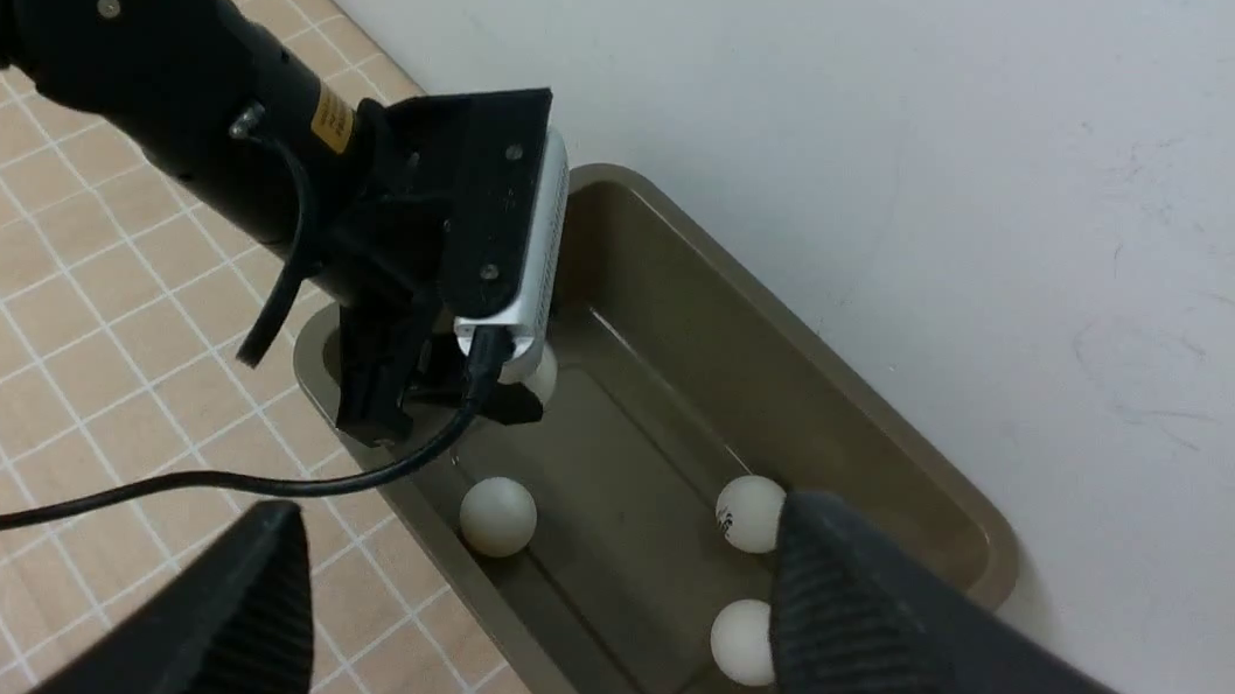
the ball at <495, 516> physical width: 4.0 cm
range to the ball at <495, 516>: 53.9 cm
